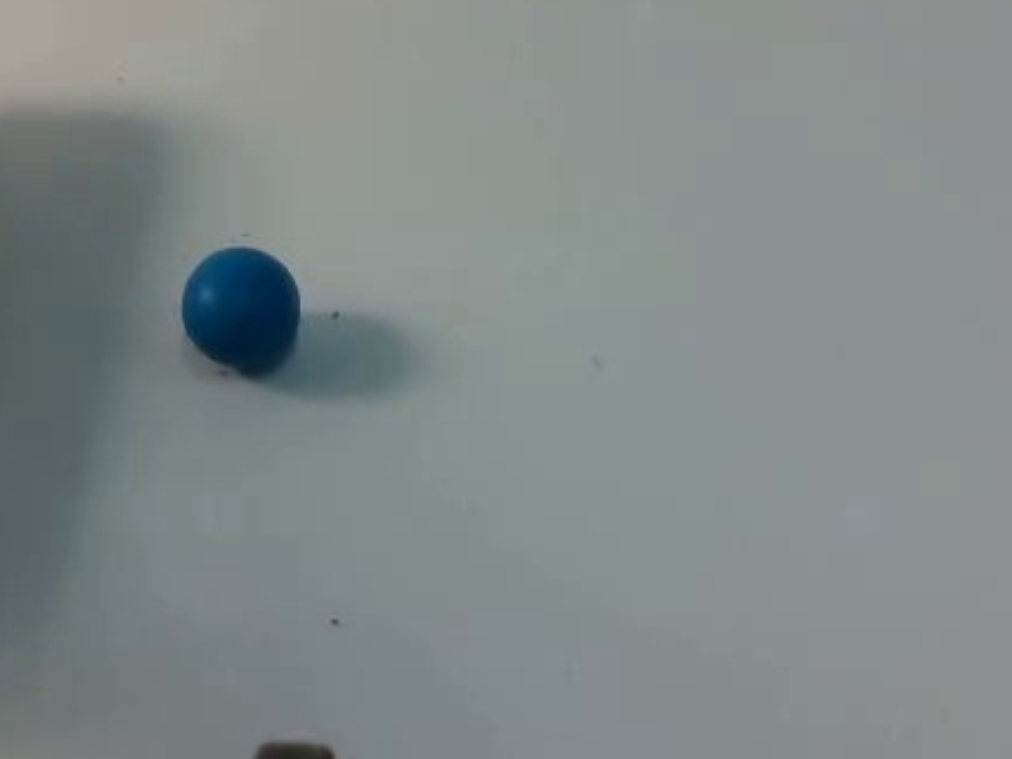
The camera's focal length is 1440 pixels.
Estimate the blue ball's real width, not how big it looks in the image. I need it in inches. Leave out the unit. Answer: 1.6
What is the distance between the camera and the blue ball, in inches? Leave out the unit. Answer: 19.7
